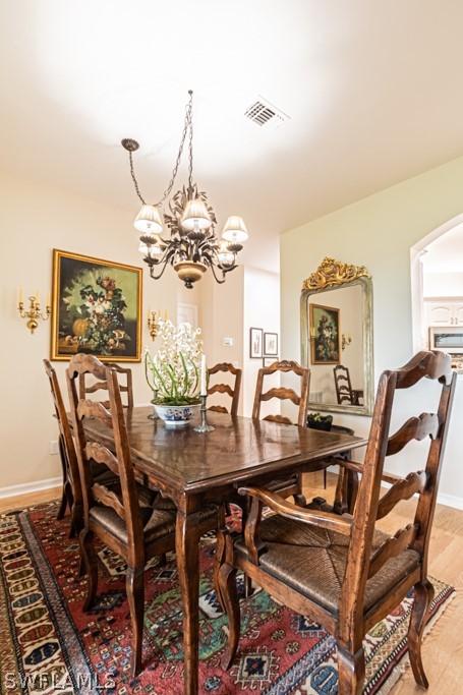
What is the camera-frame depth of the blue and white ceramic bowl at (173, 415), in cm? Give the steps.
Opposite edges: (152, 406), (199, 405)
Physical size across the view ≈ 27.1 cm
Size in pixels = √((199 - 152)² + (406 - 405)²) = 47 px
Focal length ≈ 320 px
Depth = focal length · physical size / size in pixels = 320 · 27.1 / 47 = 184.5 cm
